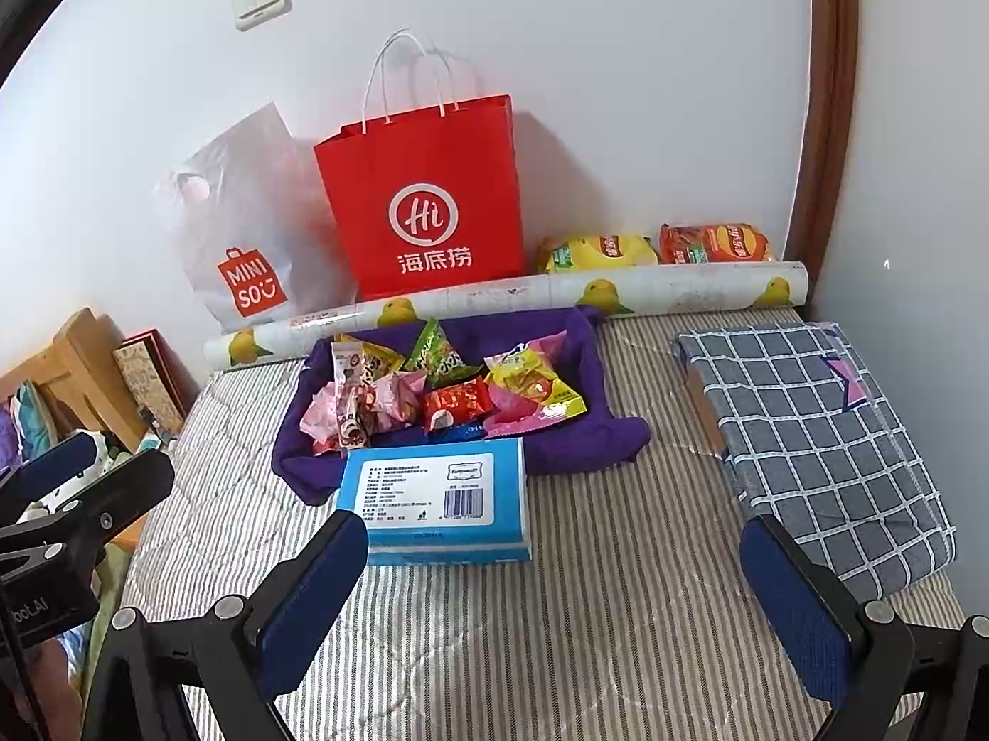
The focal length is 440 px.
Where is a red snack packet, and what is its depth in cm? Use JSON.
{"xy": [453, 404], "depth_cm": 40.8}
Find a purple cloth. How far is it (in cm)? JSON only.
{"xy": [595, 440], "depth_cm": 37.9}
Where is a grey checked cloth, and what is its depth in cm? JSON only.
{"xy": [820, 450], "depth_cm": 36.6}
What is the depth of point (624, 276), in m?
0.515
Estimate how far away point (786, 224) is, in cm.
64.6
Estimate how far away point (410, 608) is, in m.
0.311
